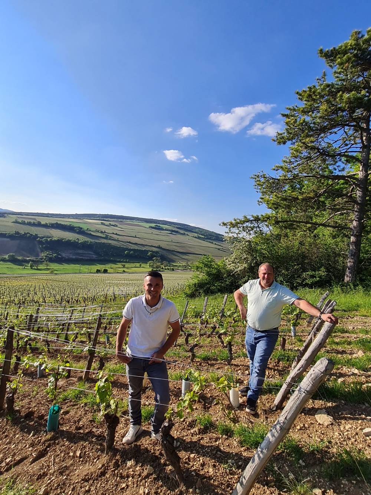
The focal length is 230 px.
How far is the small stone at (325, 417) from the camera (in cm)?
303.9
